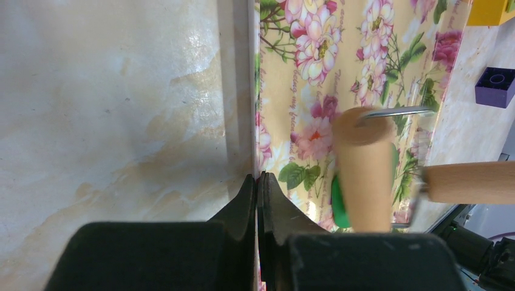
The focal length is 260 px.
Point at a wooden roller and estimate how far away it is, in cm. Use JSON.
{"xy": [362, 136], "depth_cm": 14.4}
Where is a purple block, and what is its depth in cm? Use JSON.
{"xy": [496, 84], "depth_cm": 31.8}
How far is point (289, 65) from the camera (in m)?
0.140
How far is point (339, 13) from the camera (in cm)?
14.8
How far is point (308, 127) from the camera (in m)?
0.165
